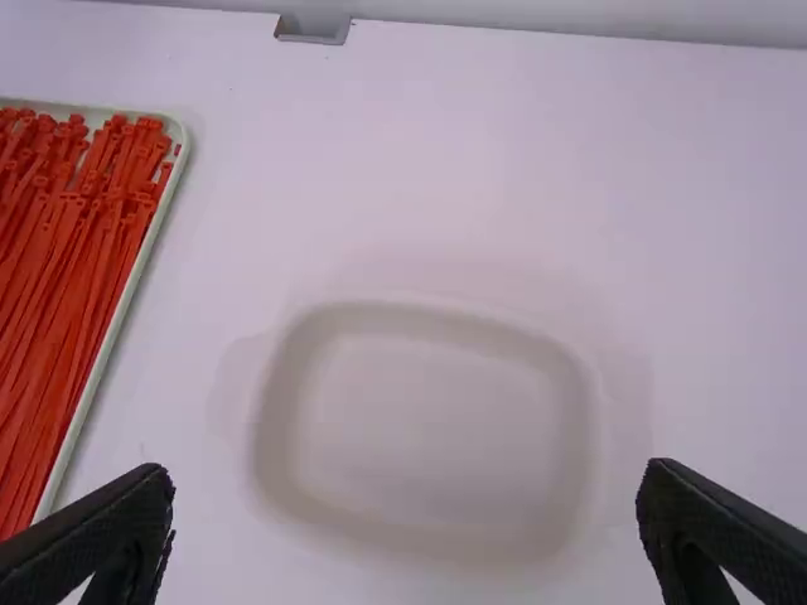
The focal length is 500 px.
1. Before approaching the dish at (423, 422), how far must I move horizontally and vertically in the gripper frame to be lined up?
right 0.9cm, down 11.9cm
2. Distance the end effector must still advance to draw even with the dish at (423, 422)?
16.8cm
